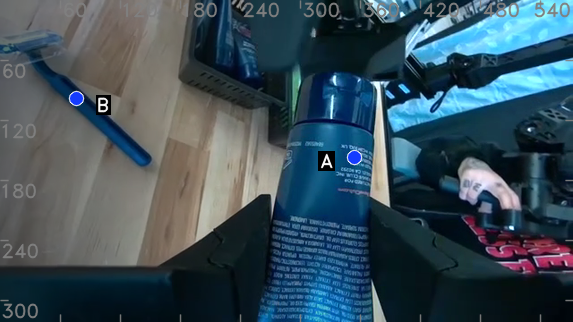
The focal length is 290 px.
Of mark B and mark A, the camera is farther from mark B.
